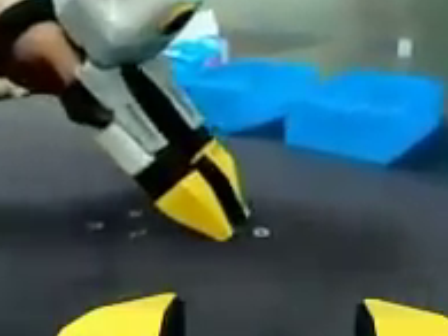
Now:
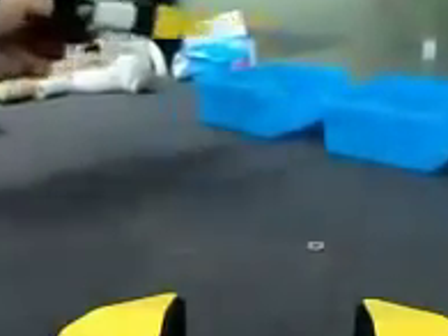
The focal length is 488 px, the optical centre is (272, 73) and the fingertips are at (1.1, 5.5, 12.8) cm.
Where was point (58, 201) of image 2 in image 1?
[41, 197]
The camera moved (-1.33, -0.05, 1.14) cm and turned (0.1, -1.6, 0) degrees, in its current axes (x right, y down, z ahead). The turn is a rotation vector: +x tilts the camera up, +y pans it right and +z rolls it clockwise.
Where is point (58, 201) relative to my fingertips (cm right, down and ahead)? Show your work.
Match in image 1: (41, 197)
Lens distortion: too large to triangulate
Depth ≈ 33.1 cm
Right of the camera ≈ -16.0 cm
Down from the camera ≈ 9.6 cm
Offset = (right, down, depth) - fingertips = (-16.0, 9.6, 33.1) - (1.1, 5.5, 12.8) = (-17.1, 4.1, 20.3) cm
Between the fingers? no
